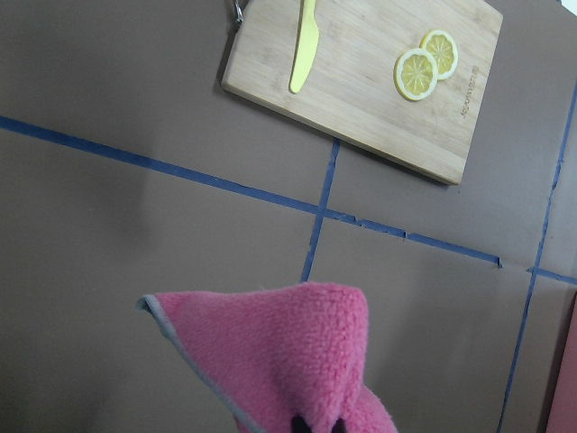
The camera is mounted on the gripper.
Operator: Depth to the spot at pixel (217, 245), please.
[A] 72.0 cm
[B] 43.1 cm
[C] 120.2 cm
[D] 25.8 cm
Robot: B
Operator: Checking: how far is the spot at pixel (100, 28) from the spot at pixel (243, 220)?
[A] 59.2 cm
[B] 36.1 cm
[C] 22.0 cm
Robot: C
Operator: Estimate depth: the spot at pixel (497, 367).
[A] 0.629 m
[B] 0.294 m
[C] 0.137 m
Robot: A
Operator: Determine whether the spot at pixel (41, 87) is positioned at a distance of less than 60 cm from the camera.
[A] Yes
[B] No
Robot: A
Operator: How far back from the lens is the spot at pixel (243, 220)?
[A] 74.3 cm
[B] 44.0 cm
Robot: B
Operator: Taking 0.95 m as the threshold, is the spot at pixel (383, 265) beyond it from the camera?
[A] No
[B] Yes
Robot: A
